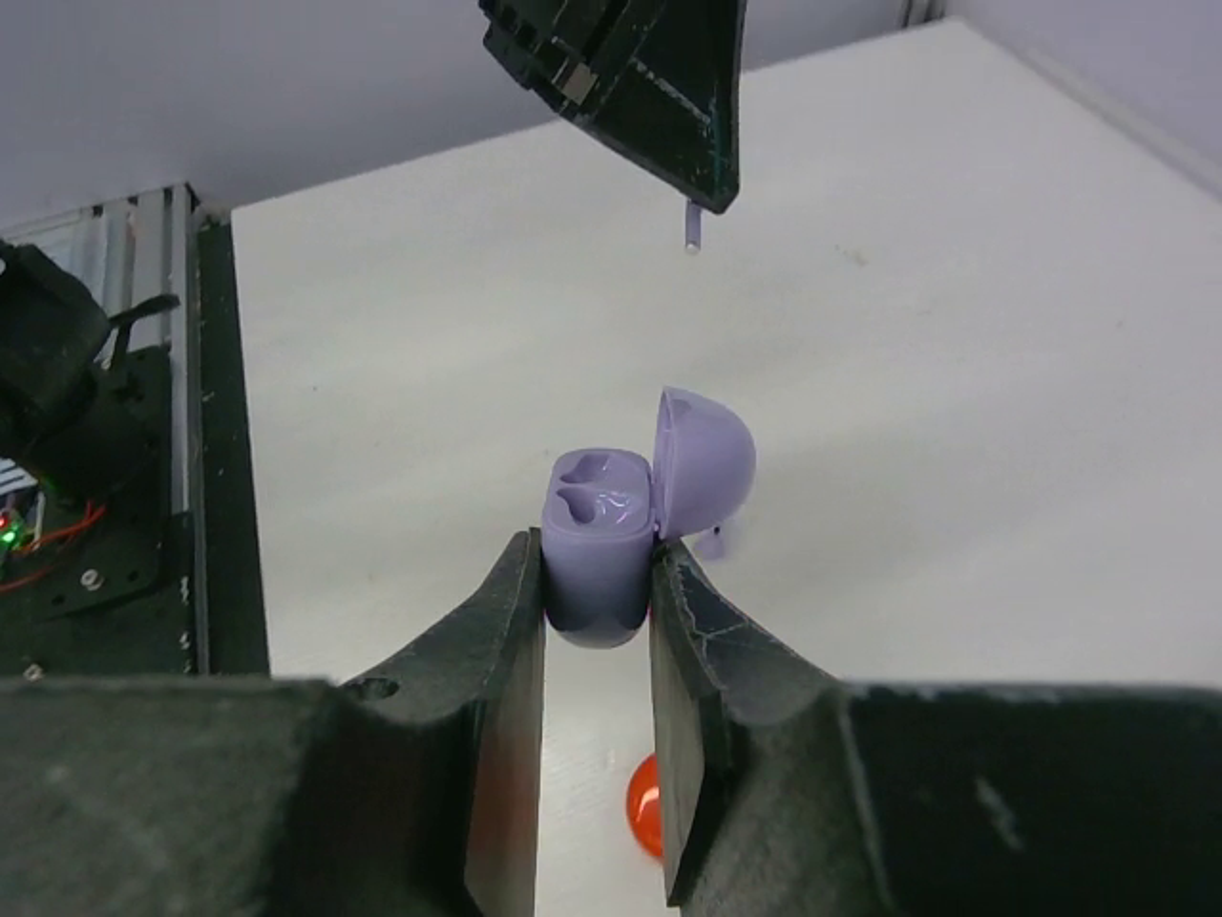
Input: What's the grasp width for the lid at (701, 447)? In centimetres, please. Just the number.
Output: 1.8
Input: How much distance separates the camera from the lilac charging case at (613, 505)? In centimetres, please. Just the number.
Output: 13.5
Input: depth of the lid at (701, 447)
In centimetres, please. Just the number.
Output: 12.8
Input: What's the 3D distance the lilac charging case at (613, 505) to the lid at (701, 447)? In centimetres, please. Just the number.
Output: 1.9
